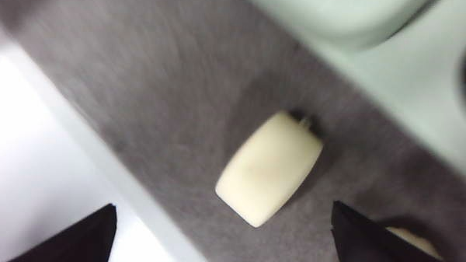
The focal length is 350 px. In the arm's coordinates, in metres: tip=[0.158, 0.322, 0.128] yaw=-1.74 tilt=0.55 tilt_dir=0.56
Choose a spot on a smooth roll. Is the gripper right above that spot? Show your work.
Smooth roll: pixel (269, 169)
Where the gripper would land: (268, 193)
Gap right in the image ≈ 0.001 m
Gap up in the image ≈ 0.012 m
Image right, in the arm's axes = (cos(yaw), sin(yaw)) = (cos(-1.74), sin(-1.74)) = (-0.168, -0.986)
Image up, in the arm's axes = (-sin(yaw), cos(yaw)) = (0.986, -0.168)
Move = gap right × image right + gap up × image up = 0.001 × (-0.168, -0.986) + 0.012 × (0.986, -0.168) = (0.012, -0.003) m
Goal = tip + move = (0.158, 0.322) + (0.012, -0.003) = (0.170, 0.319) m
Distance to move = √(0.012² + (-0.003)²) = 0.012 m
Lined up (within 0.02 m)? 0.012 < 0.02, so yes
